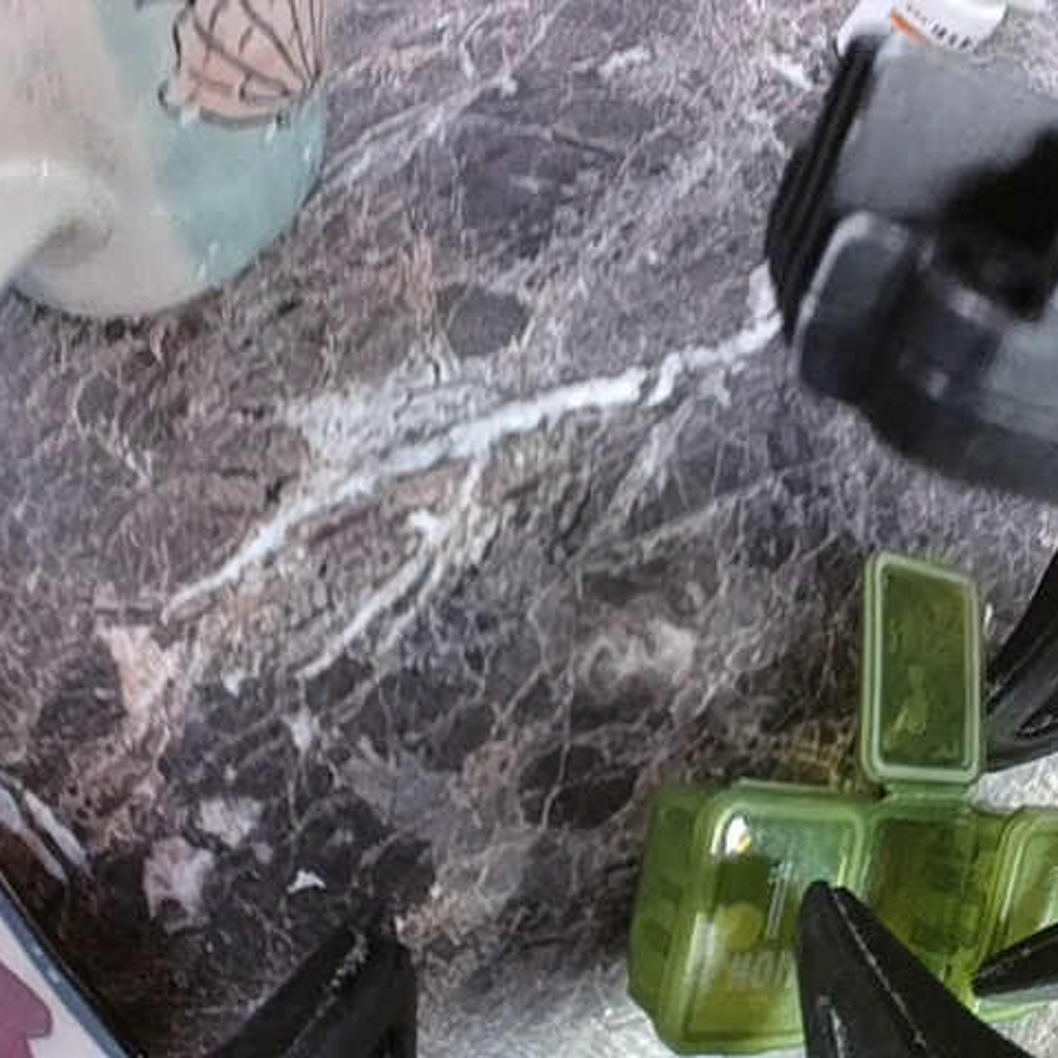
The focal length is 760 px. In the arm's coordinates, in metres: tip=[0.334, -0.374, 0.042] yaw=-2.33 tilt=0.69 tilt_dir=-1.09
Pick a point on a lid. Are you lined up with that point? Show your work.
Lid: at (924, 651)
Spot straight below the gripper: (566, 890)
Offset right in the image ~ 0.058 m
Offset up in the image ~ 0.039 m
Image right, in the arm's axes = (cos(yaw), sin(yaw)) = (cos(-2.33), sin(-2.33)) = (-0.688, -0.725)
Image up, in the arm's axes = (-sin(yaw), cos(yaw)) = (0.725, -0.688)
Move = offset right * image right + offset up * image up = 0.058 * (-0.688, -0.725) + 0.039 * (0.725, -0.688) = (-0.012, -0.069) m
New position = tip + move = (0.334, -0.374) + (-0.012, -0.069) = (0.322, -0.443) m
Distance to move = sqrt((-0.012)**2 + (-0.069)**2) = 0.070 m
Lined up (within 0.02 m)? 0.070 >= 0.02, so no
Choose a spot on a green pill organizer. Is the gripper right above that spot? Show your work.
Green pill organizer: at (964, 880)
Spot straight below the gripper: (566, 890)
Offset right in the image ~ 0.066 m
Offset up in the image ~ -0.002 m
Image right, in the arm's axes = (cos(yaw), sin(yaw)) = (cos(-2.33), sin(-2.33)) = (-0.688, -0.725)
Image up, in the arm's axes = (-sin(yaw), cos(yaw)) = (0.725, -0.688)
Move = offset right * image right + offset up * image up = 0.066 * (-0.688, -0.725) + (-0.002) * (0.725, -0.688) = (-0.047, -0.046) m
New position = tip + move = (0.334, -0.374) + (-0.047, -0.046) = (0.287, -0.420) m
Distance to move = sqrt((-0.047)**2 + (-0.046)**2) = 0.066 m
Lined up (within 0.02 m)? 0.066 >= 0.02, so no
